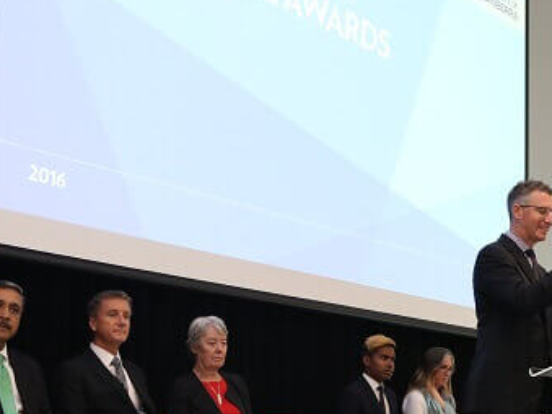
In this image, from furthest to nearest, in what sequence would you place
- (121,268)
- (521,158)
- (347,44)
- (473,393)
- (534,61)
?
1. (534,61)
2. (521,158)
3. (347,44)
4. (121,268)
5. (473,393)

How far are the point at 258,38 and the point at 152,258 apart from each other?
114cm

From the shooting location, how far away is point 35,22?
3.82 meters

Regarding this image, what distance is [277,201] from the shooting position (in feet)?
15.0

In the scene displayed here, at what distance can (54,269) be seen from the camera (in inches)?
166

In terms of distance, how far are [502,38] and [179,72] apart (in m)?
2.64

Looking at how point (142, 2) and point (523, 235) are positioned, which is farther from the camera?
point (142, 2)

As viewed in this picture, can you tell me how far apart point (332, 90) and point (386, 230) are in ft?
2.40

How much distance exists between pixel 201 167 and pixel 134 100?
0.39 m

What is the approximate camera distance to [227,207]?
437 cm

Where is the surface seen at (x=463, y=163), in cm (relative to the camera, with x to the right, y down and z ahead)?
(100, -23, 576)

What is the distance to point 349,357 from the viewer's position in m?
5.57

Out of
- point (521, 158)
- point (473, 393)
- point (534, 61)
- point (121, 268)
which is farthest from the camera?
point (534, 61)

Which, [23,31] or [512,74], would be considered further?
[512,74]

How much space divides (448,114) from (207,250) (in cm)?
196

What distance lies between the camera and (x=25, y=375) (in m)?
3.61

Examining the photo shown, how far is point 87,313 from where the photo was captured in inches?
169

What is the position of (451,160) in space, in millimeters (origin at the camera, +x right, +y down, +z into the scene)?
(927, -244, 5674)

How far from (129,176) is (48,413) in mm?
922

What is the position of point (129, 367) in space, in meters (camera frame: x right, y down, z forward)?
(-0.54, 0.59, 3.98)

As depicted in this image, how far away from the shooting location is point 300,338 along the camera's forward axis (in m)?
5.29

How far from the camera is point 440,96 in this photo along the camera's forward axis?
222 inches
